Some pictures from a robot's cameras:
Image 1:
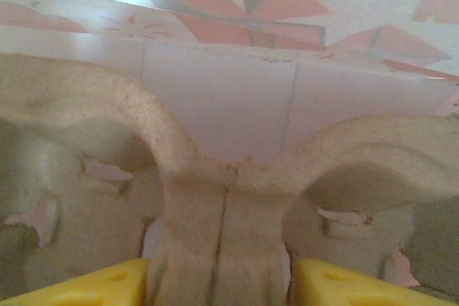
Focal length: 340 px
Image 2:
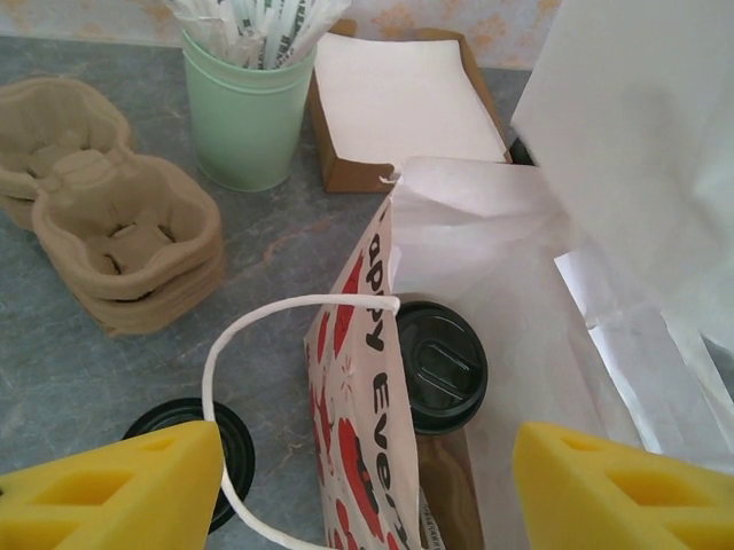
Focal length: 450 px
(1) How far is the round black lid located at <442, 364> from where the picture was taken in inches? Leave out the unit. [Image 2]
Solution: 12
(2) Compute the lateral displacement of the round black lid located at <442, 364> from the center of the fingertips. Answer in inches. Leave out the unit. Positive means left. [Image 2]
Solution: -2
